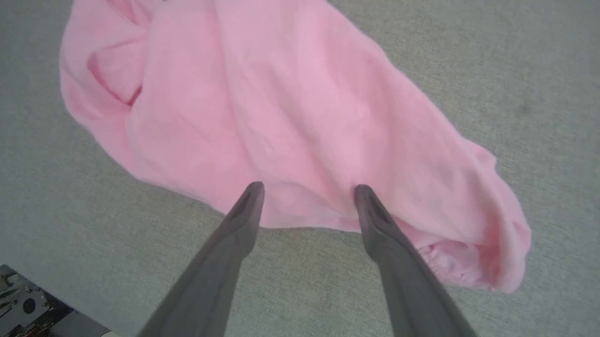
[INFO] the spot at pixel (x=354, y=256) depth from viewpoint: 15.5 cm
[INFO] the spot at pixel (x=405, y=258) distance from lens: 7.0 cm
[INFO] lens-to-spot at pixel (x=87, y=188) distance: 17.2 cm
